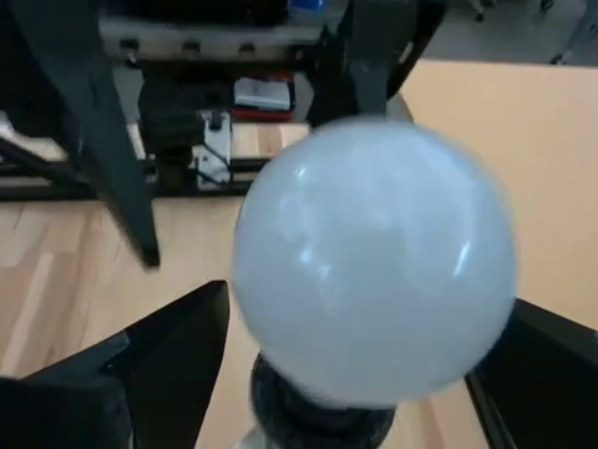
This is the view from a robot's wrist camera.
Query: How far is point x=64, y=115 from where the picture was taken? (Unit: metres)
Result: 0.121
Query: How far is point x=440, y=220 from where the picture was taken? (Unit: metres)
Result: 0.070
Query: How far is point x=5, y=183 from where the picture was taken? (Unit: metres)
Result: 0.617
Query: How far is point x=241, y=146 from where the picture was taken? (Unit: metres)
Result: 0.729
